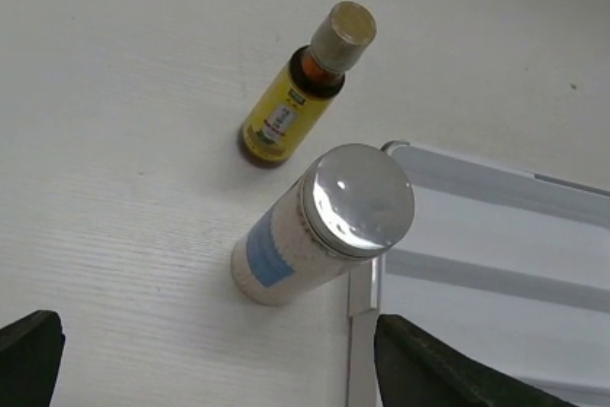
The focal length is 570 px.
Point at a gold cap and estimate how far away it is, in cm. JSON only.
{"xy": [344, 35], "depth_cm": 30.0}
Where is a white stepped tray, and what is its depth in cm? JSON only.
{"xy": [533, 271], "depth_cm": 48.0}
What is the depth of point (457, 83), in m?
0.516
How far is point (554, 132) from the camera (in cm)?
53.5
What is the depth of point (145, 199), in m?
0.407
